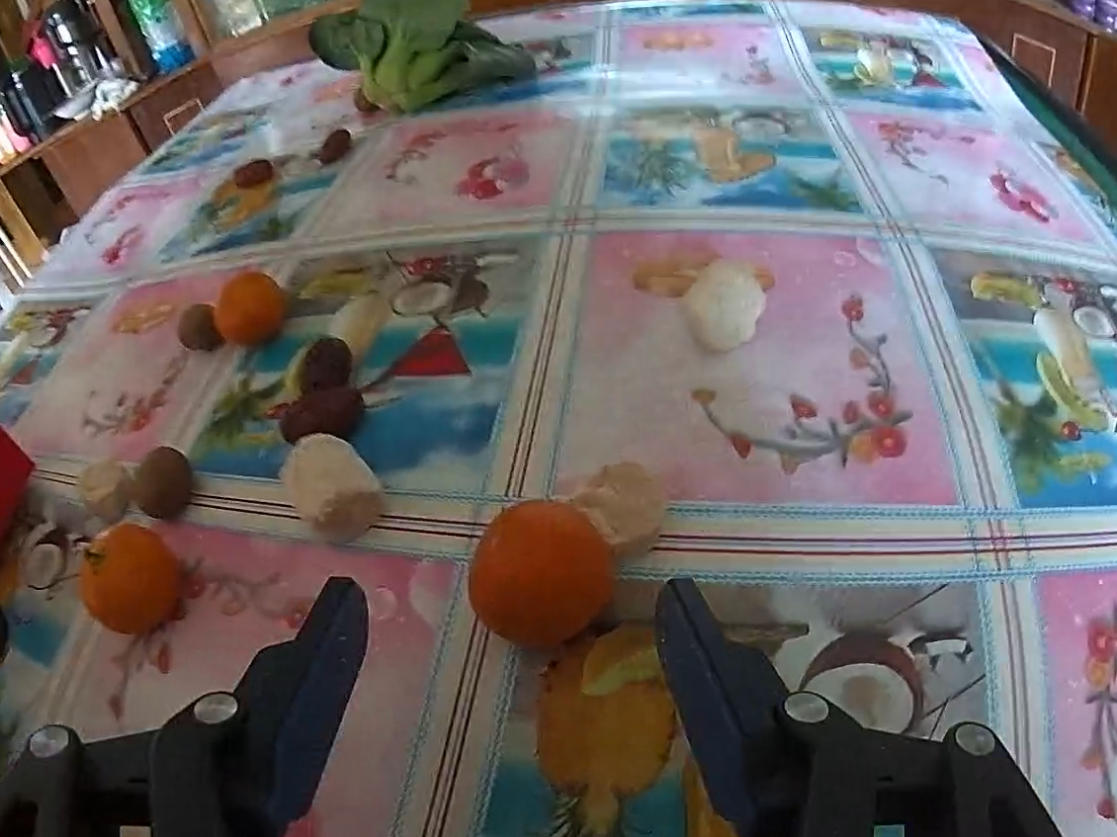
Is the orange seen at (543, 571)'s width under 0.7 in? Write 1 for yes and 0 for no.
0
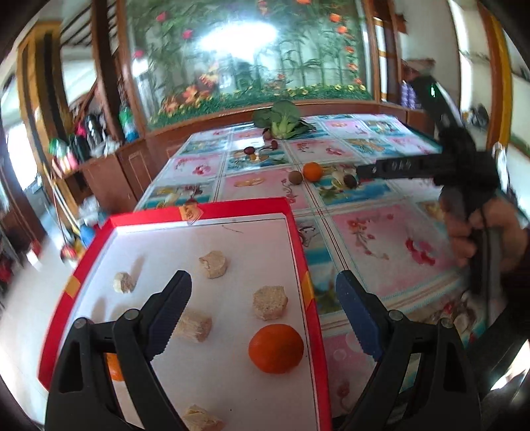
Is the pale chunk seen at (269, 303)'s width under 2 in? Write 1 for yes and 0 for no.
1
